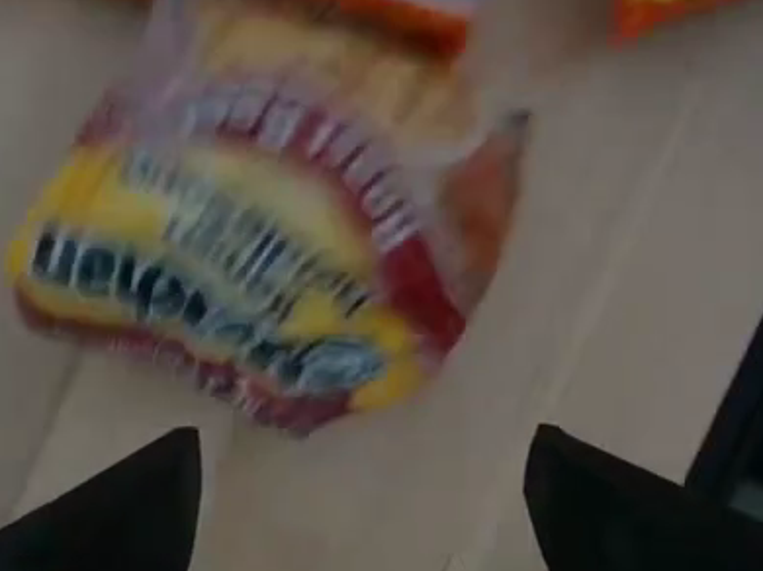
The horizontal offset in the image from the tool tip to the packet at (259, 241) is 2.2 cm to the left.
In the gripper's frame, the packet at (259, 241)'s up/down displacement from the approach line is 3.0 cm up.
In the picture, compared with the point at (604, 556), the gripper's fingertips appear higher.
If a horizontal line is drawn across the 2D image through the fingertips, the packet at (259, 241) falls above it.
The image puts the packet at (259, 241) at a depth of 13.6 cm.
